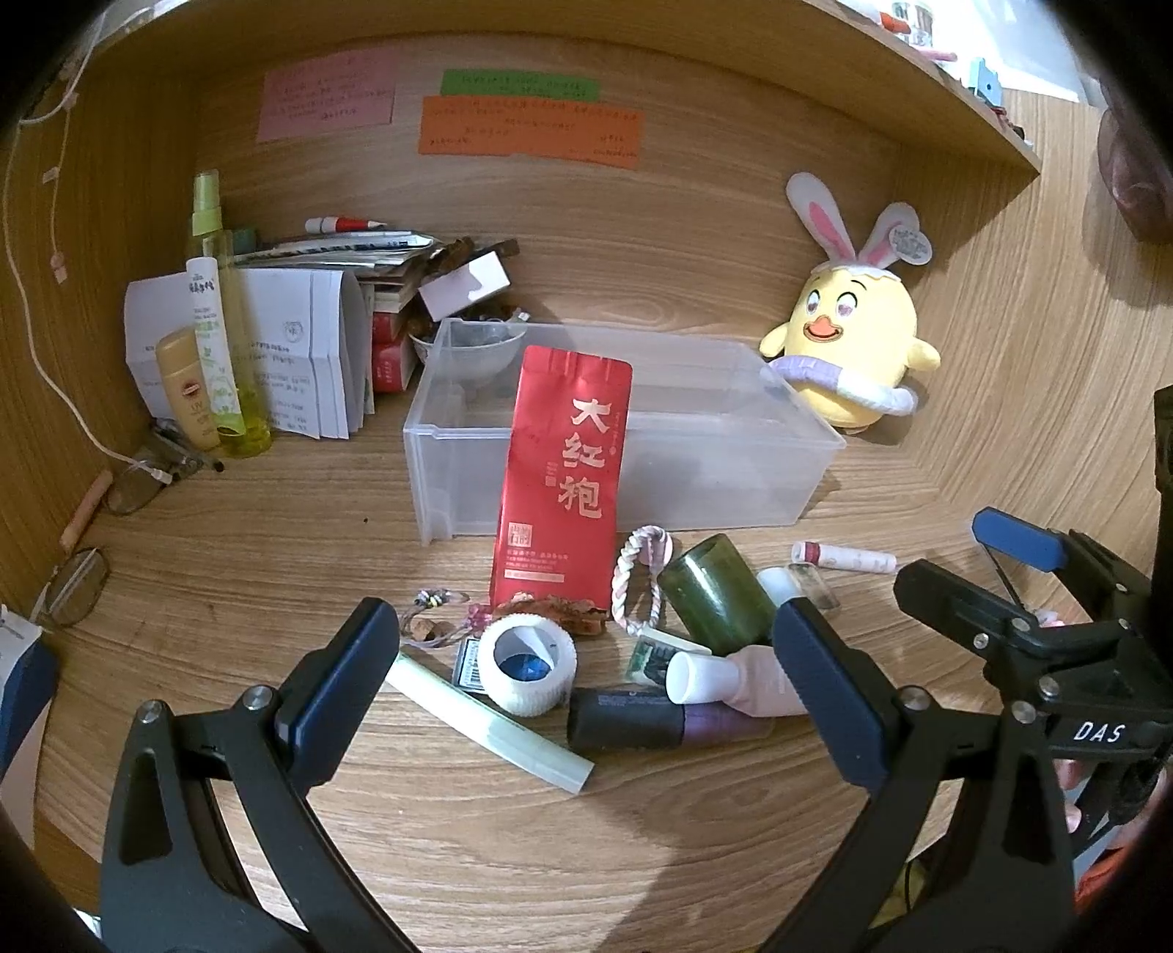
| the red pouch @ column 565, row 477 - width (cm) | 5.5 |
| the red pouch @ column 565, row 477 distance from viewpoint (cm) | 21.0 |
